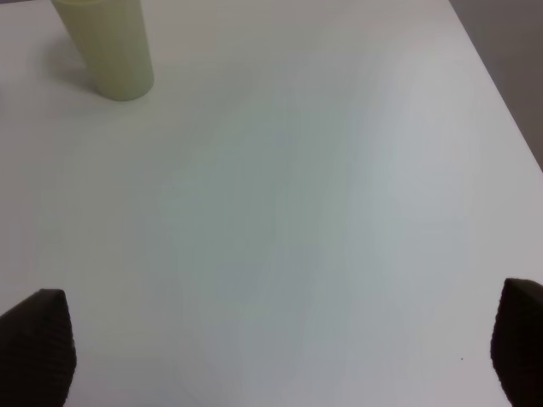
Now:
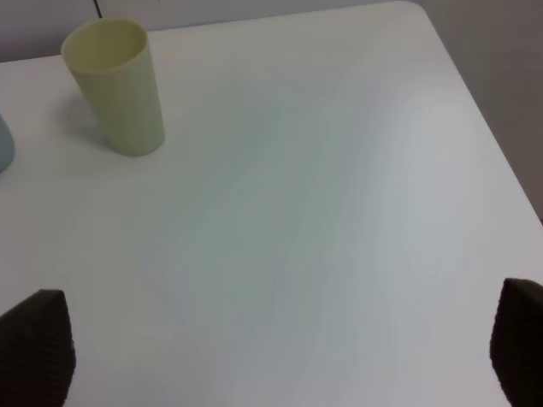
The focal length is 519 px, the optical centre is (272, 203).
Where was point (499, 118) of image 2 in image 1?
[499, 77]
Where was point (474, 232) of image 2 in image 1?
[470, 180]
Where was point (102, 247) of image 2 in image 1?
[89, 190]
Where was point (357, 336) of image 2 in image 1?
[349, 279]
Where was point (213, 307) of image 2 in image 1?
[202, 250]
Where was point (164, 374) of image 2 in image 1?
[152, 313]
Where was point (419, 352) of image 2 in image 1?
[411, 296]
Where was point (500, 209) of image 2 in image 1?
[498, 158]
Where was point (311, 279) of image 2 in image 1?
[303, 224]
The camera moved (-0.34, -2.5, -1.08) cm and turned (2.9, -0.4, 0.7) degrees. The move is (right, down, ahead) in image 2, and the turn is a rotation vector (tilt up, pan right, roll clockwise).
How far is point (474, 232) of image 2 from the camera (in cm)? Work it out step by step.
In image 1: (470, 180)
Lens distortion: small
Without the rotation = (470, 180) rotated by (-2.9, 0.4, -0.7) degrees = (474, 204)
Parallax in y = 204 - 232 = -28 px
Pixels from centre = 204 - 203 = 1 px
Depth = (focal length * move down - pixels from centre * move ahead) / parallax = (519 * (-2.5) - 1 * (-1.08)) / (-28) = (-1297.5 - (-1.08)) / (-28) = -1296.42 / (-28) = 46.3 cm
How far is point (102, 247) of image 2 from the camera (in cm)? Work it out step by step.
In image 1: (89, 190)
Lens distortion: small
Without the rotation = (89, 190) rotated by (-2.9, 0.4, -0.7) degrees = (93, 218)
Parallax in y = 218 - 247 = -29 px
Pixels from centre = 218 - 203 = 15 px
Depth = (focal length * move down - pixels from centre * move ahead) / parallax = (519 * (-2.5) - 15 * (-1.08)) / (-29) = (-1297.5 - (-16.2)) / (-29) = -1281.3 / (-29) = 44.2 cm
